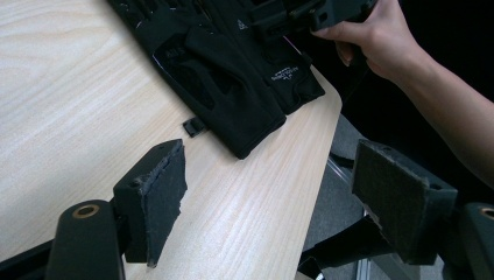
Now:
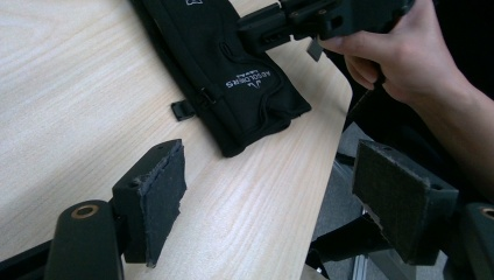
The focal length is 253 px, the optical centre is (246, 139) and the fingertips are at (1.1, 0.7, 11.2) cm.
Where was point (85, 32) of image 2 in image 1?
[78, 67]
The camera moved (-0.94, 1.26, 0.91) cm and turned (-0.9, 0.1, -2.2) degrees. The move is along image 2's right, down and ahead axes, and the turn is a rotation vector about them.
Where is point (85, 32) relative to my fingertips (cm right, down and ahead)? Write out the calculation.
Same point in image 1: (78, 67)
Lens distortion: small
Corrected for the turn = (78, 67) rotated by (0.9, -0.1, 2.2) degrees = (80, 56)
Disparity in y = 56 - 32 = 24 px
Pixels from centre = 56 - 139 = -83 px
Depth = (focal length * move down - pixels from centre * move ahead) / disparity = (253 * 1.26 - (-83) * 0.91) / 24 = (318.78 - (-75.53)) / 24 = 394.31 / 24 = 16.4 cm
Right of the camera = (x - centre x) * depth / focal length = (85 - 246) * 16.4 / 253 = -10.4 cm
Down from the camera = (y - centre y) * depth / focal length = (32 - 139) * 16.4 / 253 = -6.9 cm
From the fingertips = (right, down, depth) - fingertips = (-10.4, -6.9, 16.4) - (1.1, 0.7, 11.2) = (-11.5, -7.6, 5.2) cm
Between the fingers? no
